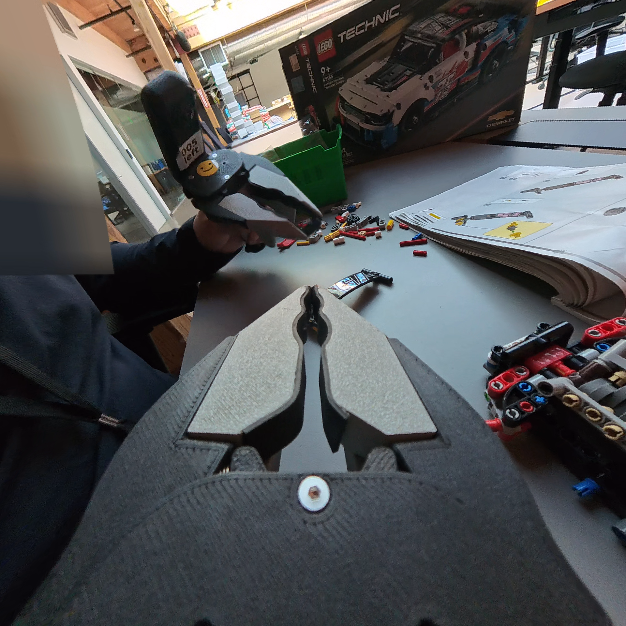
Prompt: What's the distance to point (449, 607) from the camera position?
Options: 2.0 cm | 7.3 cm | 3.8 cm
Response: 3.8 cm

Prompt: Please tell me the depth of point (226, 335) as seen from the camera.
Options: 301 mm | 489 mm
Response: 301 mm

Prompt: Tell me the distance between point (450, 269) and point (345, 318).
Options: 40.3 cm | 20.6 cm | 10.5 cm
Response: 20.6 cm

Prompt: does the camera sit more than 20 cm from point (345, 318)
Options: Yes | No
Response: No

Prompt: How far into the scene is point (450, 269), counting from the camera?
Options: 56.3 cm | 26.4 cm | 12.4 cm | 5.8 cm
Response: 26.4 cm

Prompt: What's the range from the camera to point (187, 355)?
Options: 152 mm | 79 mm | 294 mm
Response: 294 mm

